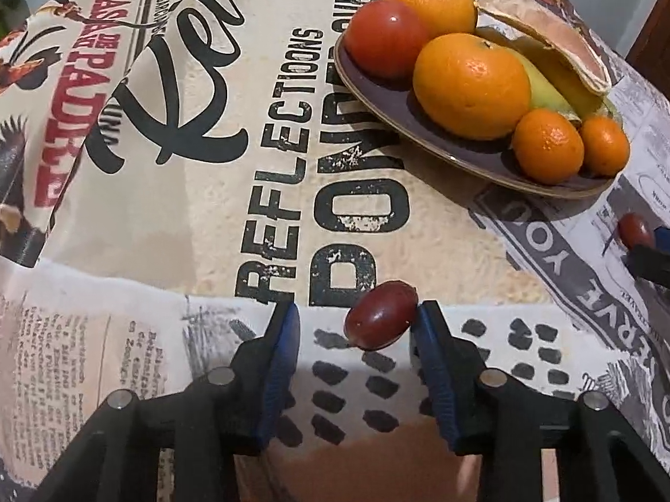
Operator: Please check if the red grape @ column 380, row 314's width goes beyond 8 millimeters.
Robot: Yes.
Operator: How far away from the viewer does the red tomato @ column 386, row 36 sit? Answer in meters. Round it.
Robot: 0.17 meters or so.
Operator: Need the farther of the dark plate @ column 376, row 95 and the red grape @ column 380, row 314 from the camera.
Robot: It's the dark plate.
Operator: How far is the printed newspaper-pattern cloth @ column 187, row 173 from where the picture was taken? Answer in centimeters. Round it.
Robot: Close to 15 centimeters.
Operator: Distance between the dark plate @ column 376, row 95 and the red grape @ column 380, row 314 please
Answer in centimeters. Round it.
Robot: Around 11 centimeters, point to point.
